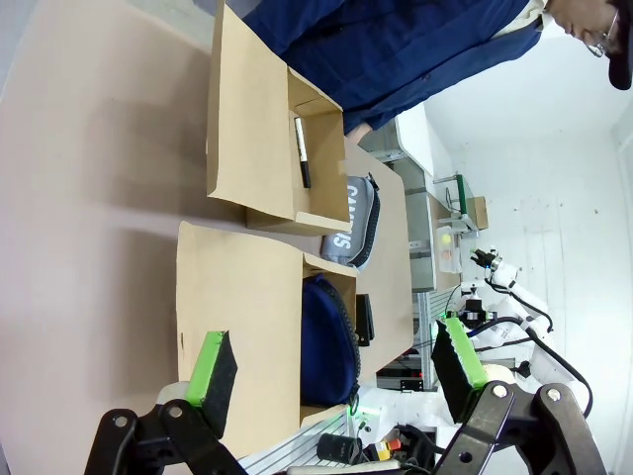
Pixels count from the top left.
Can you estimate how far point x=380, y=231 is from point x=169, y=366, in m? Reply in plain English.
=> The distance of point x=169, y=366 from point x=380, y=231 is about 0.725 m.
What distance separates point x=560, y=111 from the camera, in m? Reply in plain English.
=> The camera sees point x=560, y=111 at a depth of 2.460 m.
Measured from the camera, is point x=380, y=231 farther than point x=169, y=366? Yes or no?
=> Yes.
Which one is closer up, point x=67, y=52 or point x=465, y=139? Reply in plain English.
=> Of point x=465, y=139 and point x=67, y=52, the one nearer the lens is point x=67, y=52.
I want to know how far point x=14, y=297 is from the camera. Use m. Reply in plain English.
=> In camera coordinates, point x=14, y=297 has a depth of 0.234 m.
depth from camera for point x=432, y=228
Use m. Reply in plain English.
=> Point x=432, y=228 lies at roughly 2.099 m from the camera.
how far is point x=465, y=139 from point x=432, y=228 in real life
Use m. Reply in plain English.
=> Straight-line distance, point x=432, y=228 to point x=465, y=139: 1.641 m.
How far from point x=560, y=111 is point x=67, y=52, in m? Reply in plain English.
=> The direct distance between point x=67, y=52 and point x=560, y=111 works out to 3.363 m.
